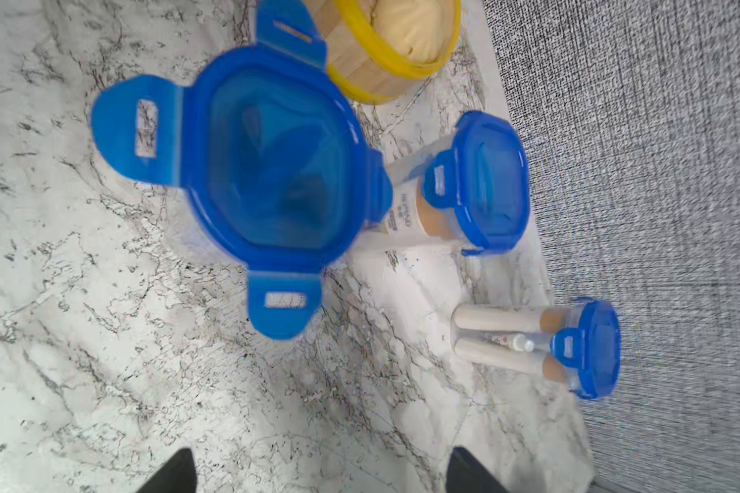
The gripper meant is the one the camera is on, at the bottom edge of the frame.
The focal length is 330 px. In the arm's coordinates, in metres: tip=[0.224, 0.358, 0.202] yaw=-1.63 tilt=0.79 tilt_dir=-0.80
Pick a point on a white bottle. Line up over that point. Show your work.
White bottle: pixel (407, 219)
Spot straight below the gripper: (187, 371)
Offset right in the picture ≈ 0.130 m
Offset up in the picture ≈ 0.108 m
Picture right, in the arm's axes = (cos(yaw), sin(yaw)) = (cos(-1.63), sin(-1.63)) = (-0.059, -0.998)
Picture up, in the arm's axes = (-sin(yaw), cos(yaw)) = (0.998, -0.059)
Move = offset right × picture right + offset up × picture up = 0.130 × (-0.059, -0.998) + 0.108 × (0.998, -0.059) = (0.100, -0.136) m
New position = tip + move = (0.224, 0.358) + (0.100, -0.136) = (0.324, 0.222) m
Distance to move = √(0.100² + (-0.136)²) = 0.169 m
Lined up before the move (within 0.02 m)? 0.169 ≥ 0.02, so no
